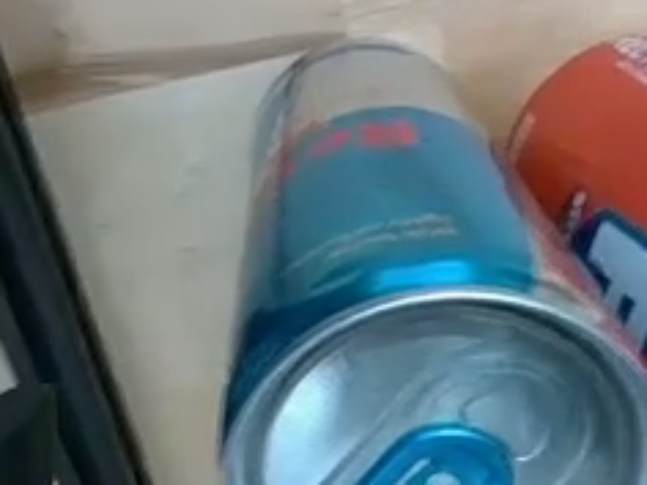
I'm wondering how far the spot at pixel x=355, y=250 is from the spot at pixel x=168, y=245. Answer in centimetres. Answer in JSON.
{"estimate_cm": 13.8}
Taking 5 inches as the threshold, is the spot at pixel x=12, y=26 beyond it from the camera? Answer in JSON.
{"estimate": true}
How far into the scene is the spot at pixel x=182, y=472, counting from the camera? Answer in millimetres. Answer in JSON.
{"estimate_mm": 275}
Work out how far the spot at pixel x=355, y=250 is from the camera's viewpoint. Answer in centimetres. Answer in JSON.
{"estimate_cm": 11.2}
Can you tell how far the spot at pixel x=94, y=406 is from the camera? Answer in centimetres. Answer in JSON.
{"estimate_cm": 24.3}
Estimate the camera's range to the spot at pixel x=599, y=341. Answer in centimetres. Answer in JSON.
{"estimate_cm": 10.1}
